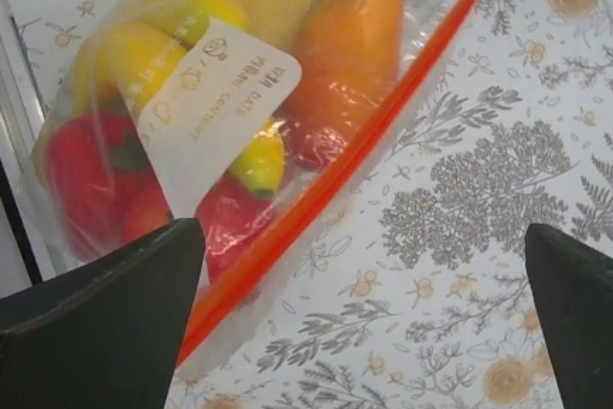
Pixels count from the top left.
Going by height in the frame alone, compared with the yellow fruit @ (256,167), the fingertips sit lower.
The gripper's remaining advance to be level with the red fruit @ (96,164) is 9.5 cm.
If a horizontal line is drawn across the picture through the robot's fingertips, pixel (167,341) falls below it.
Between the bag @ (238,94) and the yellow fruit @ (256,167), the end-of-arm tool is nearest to the yellow fruit.
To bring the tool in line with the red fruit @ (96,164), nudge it left.
